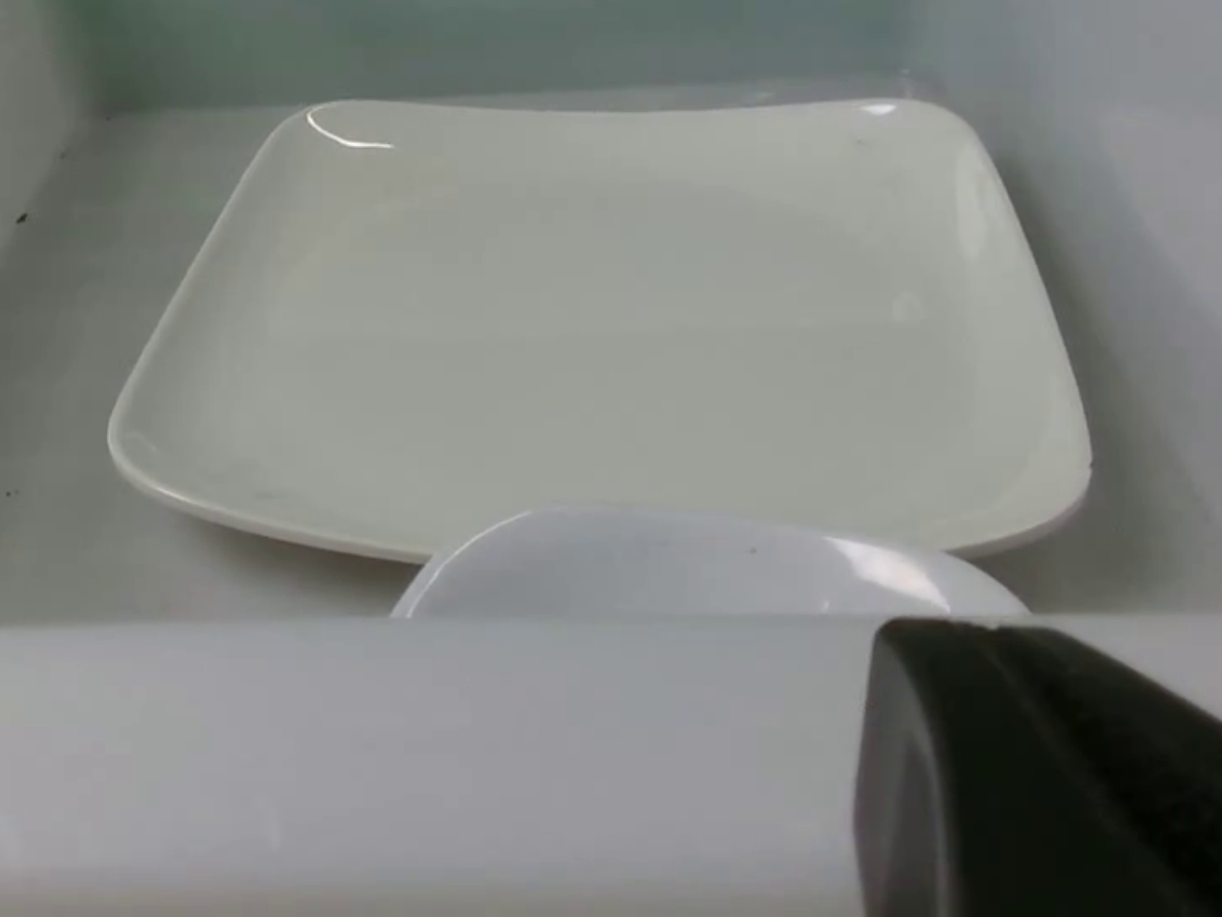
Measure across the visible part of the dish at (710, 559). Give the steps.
Actual size ≈ 10.8 cm
Edge pixels: (428, 564), (969, 564)
Size in the image = 969 - 428 = 541 px
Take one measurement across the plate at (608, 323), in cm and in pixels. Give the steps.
Actual size ≈ 25.4 cm
Edge pixels: (155, 331), (1059, 331)
Size in the image = 1059 - 155 = 904 px
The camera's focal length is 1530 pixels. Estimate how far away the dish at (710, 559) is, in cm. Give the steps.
Distance = focal length × actual size / size in the image = 1530 × 10.8 / 541 = 30.5 cm
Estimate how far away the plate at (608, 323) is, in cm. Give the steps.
Distance = focal length × actual size / size in the image = 1530 × 25.4 / 904 = 43.0 cm
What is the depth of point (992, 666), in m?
0.105
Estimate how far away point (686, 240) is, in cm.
49.9
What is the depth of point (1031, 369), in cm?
41.6
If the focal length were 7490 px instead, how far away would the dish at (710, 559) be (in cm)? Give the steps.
Distance = focal length × actual size / size in the image = 7490 × 10.8 / 541 = 149.5 cm
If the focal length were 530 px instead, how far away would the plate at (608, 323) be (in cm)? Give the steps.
Distance = focal length × actual size / size in the image = 530 × 25.4 / 904 = 14.9 cm
